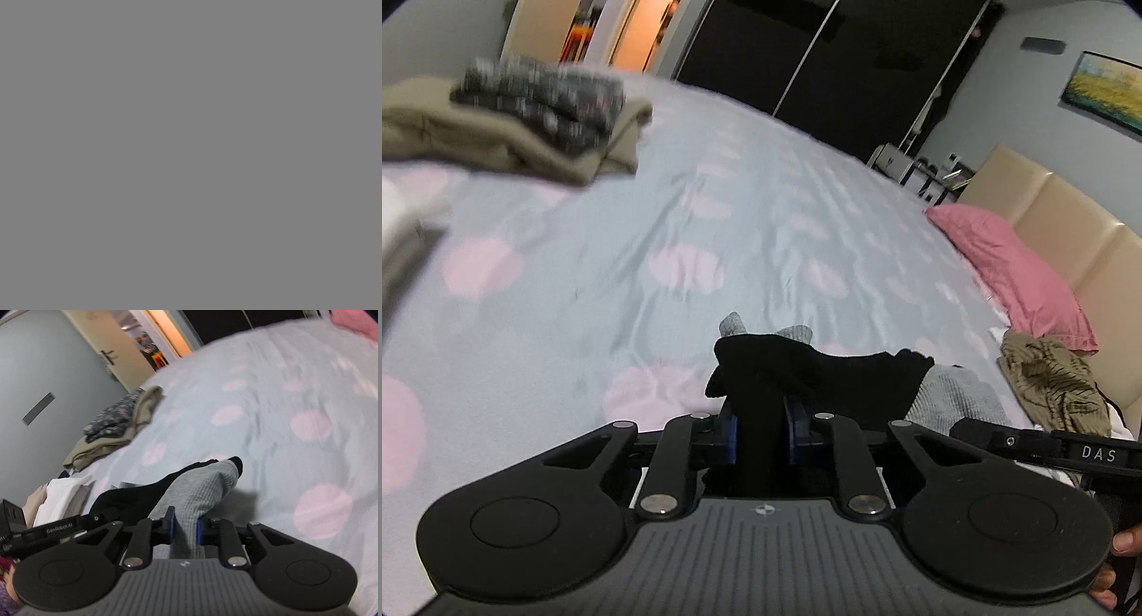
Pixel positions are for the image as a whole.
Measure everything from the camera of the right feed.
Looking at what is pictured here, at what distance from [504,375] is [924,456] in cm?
21.4

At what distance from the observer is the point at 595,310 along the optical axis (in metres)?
0.23

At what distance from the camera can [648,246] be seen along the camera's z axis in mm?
314

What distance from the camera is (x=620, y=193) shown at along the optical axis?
1.186 feet

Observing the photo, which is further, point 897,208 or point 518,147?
point 897,208

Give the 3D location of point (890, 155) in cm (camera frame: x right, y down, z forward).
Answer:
(76.7, -96.9, 187.6)

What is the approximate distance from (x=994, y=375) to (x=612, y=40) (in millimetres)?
3935

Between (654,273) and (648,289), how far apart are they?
2.3cm

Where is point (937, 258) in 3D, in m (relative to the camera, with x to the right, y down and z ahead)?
(0.446, -0.144, 0.822)

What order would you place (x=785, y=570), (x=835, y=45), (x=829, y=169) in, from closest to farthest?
(x=785, y=570) → (x=829, y=169) → (x=835, y=45)

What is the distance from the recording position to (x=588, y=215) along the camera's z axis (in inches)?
12.02

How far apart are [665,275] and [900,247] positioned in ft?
1.91

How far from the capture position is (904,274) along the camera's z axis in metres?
0.60

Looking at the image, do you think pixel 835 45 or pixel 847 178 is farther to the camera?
pixel 835 45

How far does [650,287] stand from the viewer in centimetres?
27.5

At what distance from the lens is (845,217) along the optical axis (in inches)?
27.01

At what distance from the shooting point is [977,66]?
1.76 meters
